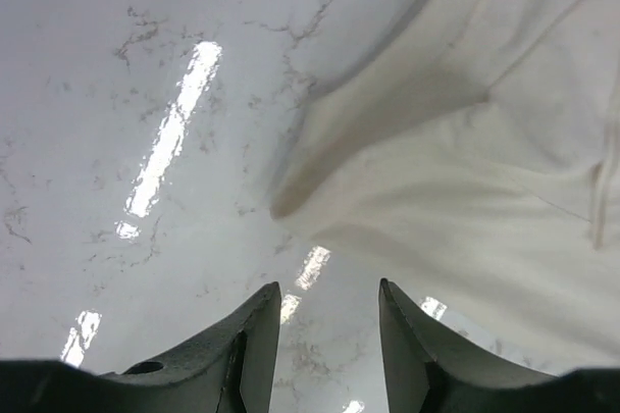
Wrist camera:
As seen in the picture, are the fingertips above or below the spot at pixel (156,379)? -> above
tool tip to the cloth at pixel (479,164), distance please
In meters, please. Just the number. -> 0.140
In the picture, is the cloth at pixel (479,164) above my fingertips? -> yes
